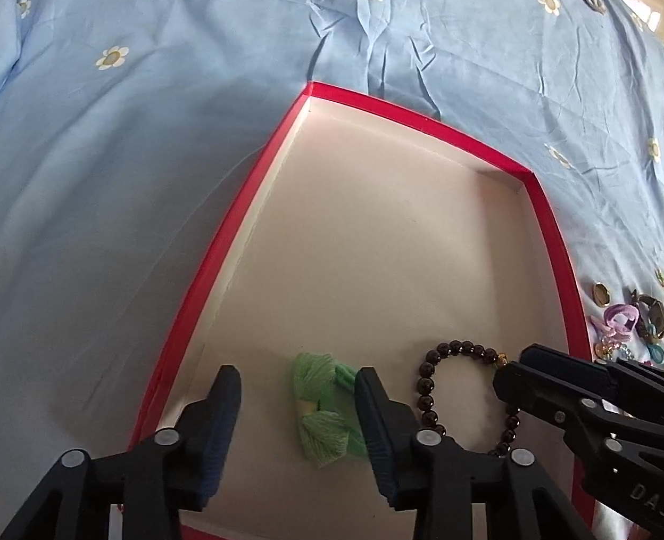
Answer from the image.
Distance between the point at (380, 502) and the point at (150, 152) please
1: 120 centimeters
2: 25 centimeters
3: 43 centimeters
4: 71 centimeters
2
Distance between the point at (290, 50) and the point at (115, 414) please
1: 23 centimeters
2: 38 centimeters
2
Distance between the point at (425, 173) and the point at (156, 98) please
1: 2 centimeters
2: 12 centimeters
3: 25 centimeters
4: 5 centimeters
3
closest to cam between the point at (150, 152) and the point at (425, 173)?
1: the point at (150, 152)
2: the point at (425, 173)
1
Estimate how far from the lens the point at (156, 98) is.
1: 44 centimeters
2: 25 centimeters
2
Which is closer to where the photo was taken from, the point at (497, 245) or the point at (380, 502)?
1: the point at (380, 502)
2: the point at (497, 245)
1
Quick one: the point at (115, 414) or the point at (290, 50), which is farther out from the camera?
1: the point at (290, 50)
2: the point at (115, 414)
1
